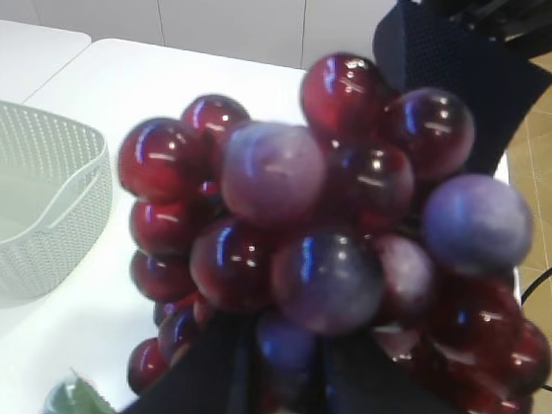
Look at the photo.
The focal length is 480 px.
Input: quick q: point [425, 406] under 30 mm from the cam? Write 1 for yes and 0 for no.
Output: 0
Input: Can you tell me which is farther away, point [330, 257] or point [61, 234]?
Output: point [61, 234]
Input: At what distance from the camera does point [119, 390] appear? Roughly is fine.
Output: 371 mm
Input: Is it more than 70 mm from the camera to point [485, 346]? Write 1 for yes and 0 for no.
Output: 1
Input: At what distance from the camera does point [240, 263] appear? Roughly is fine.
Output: 92 mm
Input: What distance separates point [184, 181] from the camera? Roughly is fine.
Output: 104 mm
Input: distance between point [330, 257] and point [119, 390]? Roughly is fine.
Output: 337 mm
